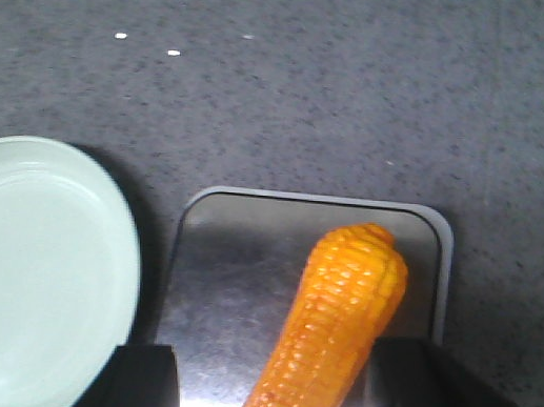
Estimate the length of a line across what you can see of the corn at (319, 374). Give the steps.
Actual size ≈ 3.5 cm
Edges: (273, 351), (349, 389)
Apparent size = √((349 - 273)² + (389 - 351)²) = 85 px
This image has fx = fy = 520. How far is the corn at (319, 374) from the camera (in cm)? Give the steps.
Depth = focal length × actual size / apparent size = 520 × 3.5 / 85 = 21.4 cm
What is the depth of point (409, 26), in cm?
32.8
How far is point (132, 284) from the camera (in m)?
0.300
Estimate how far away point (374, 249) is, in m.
0.220
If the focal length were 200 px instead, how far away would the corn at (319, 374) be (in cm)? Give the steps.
Depth = focal length × actual size / apparent size = 200 × 3.5 / 85 = 8.2 cm
